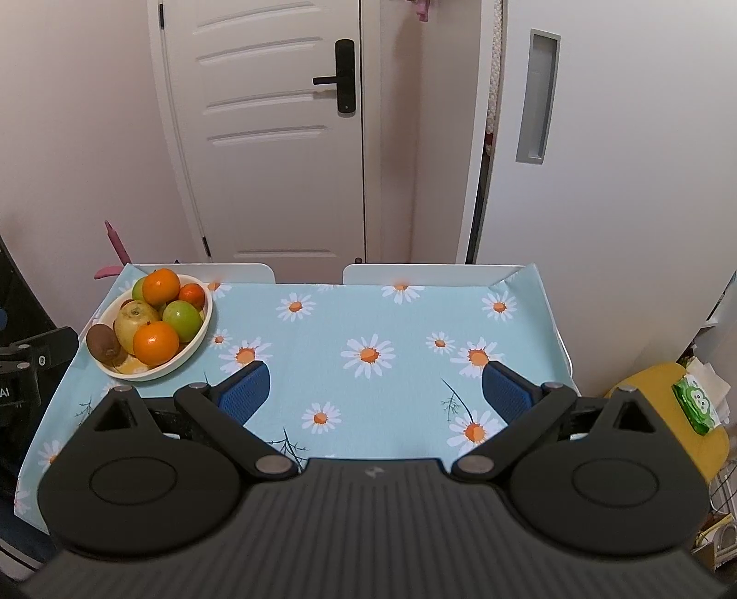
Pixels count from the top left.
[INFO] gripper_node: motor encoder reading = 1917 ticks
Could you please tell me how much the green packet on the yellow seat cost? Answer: I'm sorry, but I can't tell its price from the photo.
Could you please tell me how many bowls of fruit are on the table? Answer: Just one bowl.
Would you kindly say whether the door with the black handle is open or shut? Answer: The door with the black handle is shut.
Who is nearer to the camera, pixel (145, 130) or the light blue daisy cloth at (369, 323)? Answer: the light blue daisy cloth at (369, 323)
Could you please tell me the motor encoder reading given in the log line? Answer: 1917 ticks.
